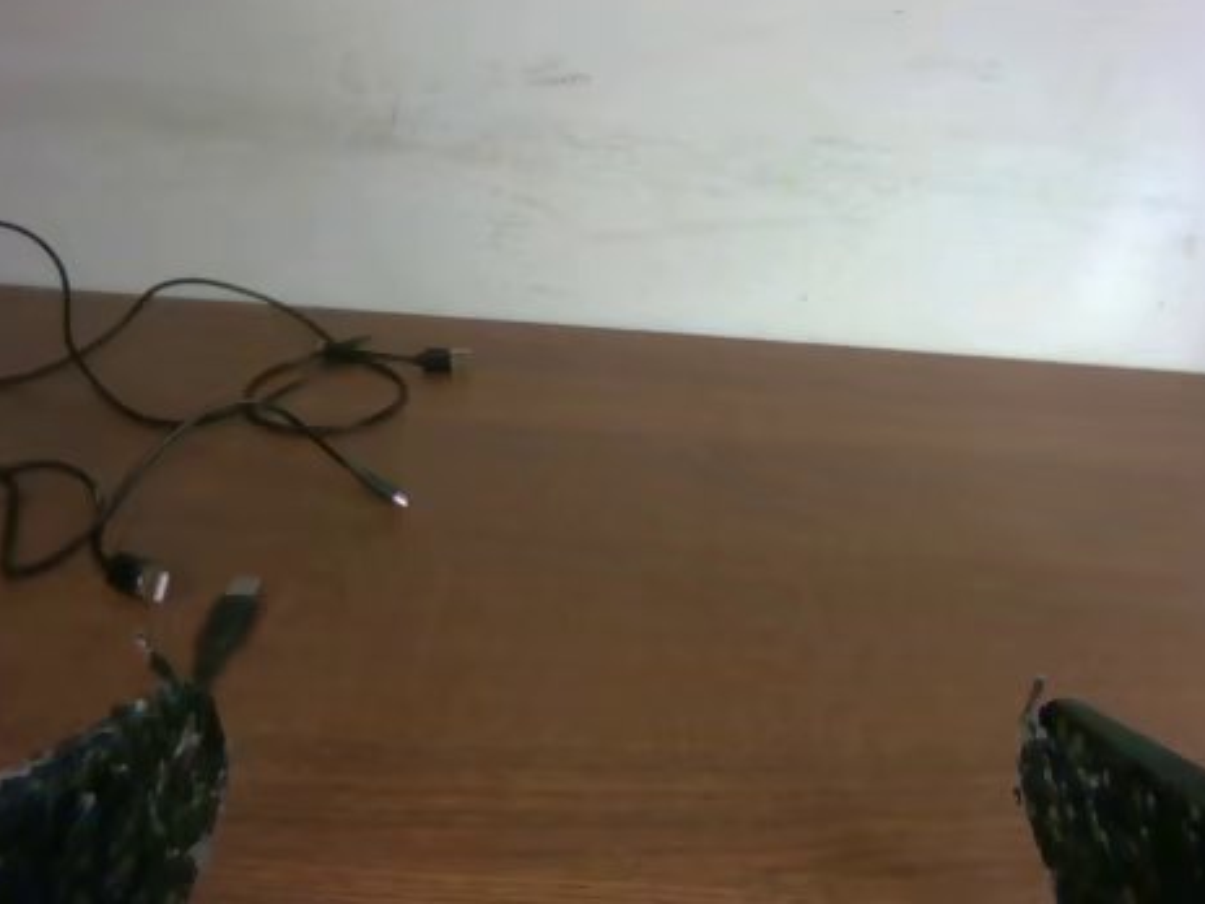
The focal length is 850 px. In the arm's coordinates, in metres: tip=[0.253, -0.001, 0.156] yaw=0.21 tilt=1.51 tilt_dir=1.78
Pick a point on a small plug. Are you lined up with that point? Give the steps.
Small plug: at (136, 577)
Spot straight below the gripper: below the image
Offset right in the image ~ -0.199 m
Offset up in the image ~ 0.207 m
Image right, in the arm's axes = (cos(yaw), sin(yaw)) = (cos(0.21), sin(0.21)) = (0.978, 0.208)
Image up, in the arm's axes = (-sin(yaw), cos(yaw)) = (-0.208, 0.978)
Move = offset right * image right + offset up * image up = -0.199 * (0.978, 0.208) + 0.207 * (-0.208, 0.978) = (-0.238, 0.161) m
Goal = tip + move = (0.253, -0.001) + (-0.238, 0.161) = (0.015, 0.160) m
Length of the move = sqrt((-0.238)**2 + 0.161**2) = 0.287 m
Lined up (within 0.02 m)? 0.287 >= 0.02, so no
